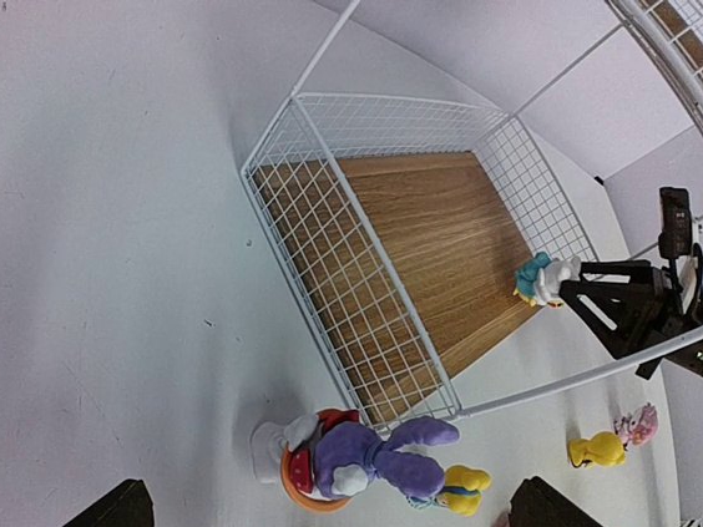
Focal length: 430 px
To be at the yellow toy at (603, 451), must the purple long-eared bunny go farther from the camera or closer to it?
farther
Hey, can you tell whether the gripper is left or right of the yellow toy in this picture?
left
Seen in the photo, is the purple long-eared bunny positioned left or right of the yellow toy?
left
